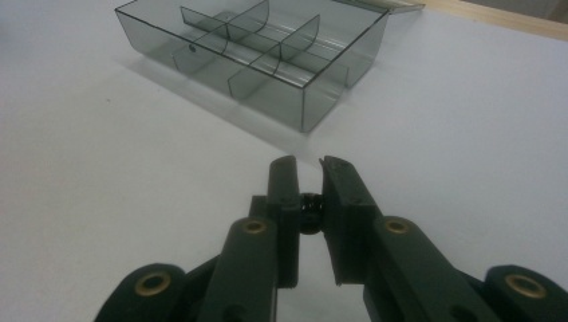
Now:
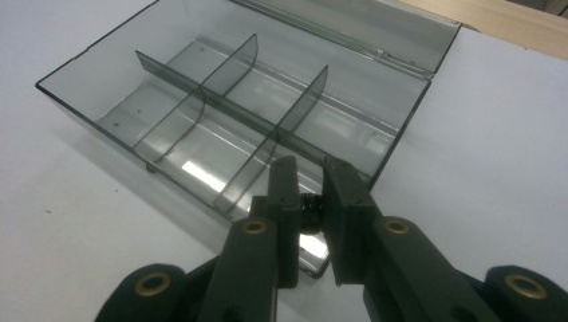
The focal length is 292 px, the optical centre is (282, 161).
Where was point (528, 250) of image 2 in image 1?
[467, 127]
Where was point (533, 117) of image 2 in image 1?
[477, 57]
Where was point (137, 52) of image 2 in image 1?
[181, 8]
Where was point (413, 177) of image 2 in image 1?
[382, 86]
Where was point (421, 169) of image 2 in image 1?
[388, 82]
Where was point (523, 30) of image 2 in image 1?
[478, 18]
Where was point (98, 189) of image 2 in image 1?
[146, 89]
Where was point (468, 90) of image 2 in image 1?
[427, 42]
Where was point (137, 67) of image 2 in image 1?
[180, 22]
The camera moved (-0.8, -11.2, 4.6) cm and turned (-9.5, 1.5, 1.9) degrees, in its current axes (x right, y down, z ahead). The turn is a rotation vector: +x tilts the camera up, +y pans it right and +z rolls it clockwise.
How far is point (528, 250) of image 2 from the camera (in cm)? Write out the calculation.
In image 1: (467, 127)
Lens distortion: small
Without the rotation = (467, 127) rotated by (9.5, -1.5, -1.9) degrees = (461, 71)
Disparity in y = 71 - 250 = -179 px
Pixels from centre = 71 - 161 = -90 px
Depth = (focal length · move down - pixels from centre · move ahead) / disparity = (292 · (-11.2) - (-90) · 4.6) / (-179) = (-3270.4 - (-414)) / (-179) = -2856.4 / (-179) = 16.0 cm
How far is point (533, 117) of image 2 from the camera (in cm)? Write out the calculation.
In image 1: (477, 57)
Lens distortion: small
Without the rotation = (477, 57) rotated by (9.5, -1.5, -1.9) degrees = (476, -6)
Disparity in y = -6 - 117 = -123 px
Pixels from centre = -6 - 161 = -167 px
Depth = (focal length · move down - pixels from centre · move ahead) / disparity = (292 · (-11.2) - (-167) · 4.6) / (-123) = (-3270.4 - (-768.2)) / (-123) = -2502.2 / (-123) = 20.3 cm
